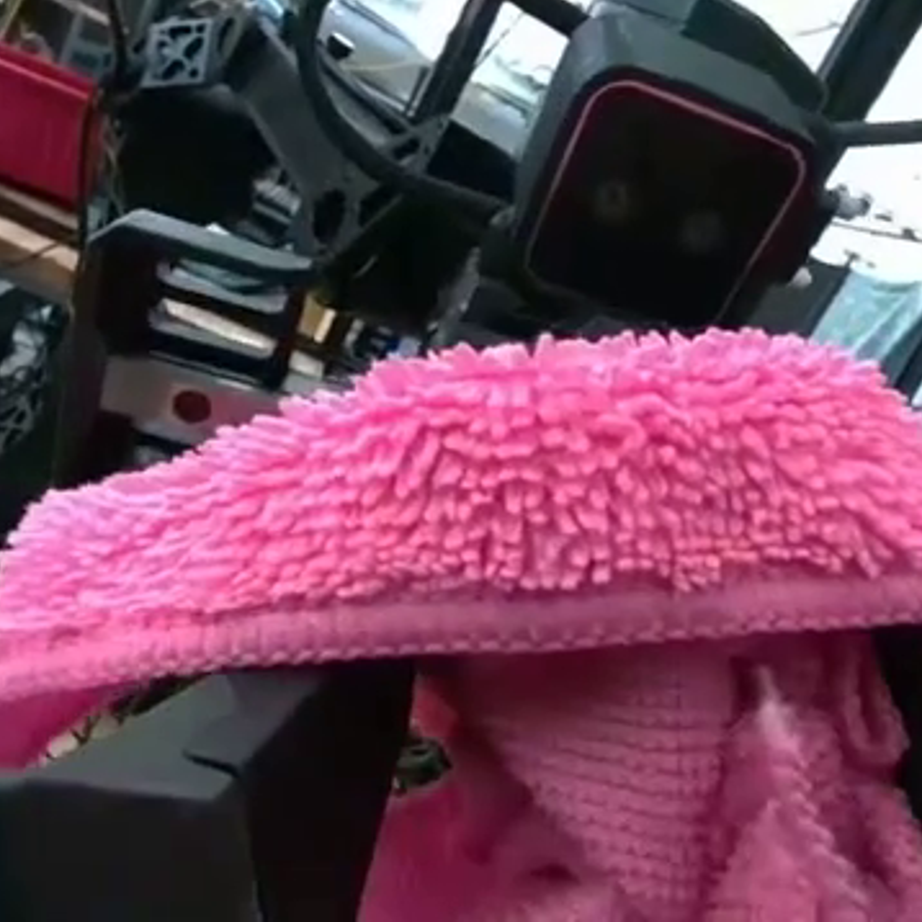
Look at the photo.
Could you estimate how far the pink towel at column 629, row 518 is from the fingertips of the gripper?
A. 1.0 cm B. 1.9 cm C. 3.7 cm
C. 3.7 cm
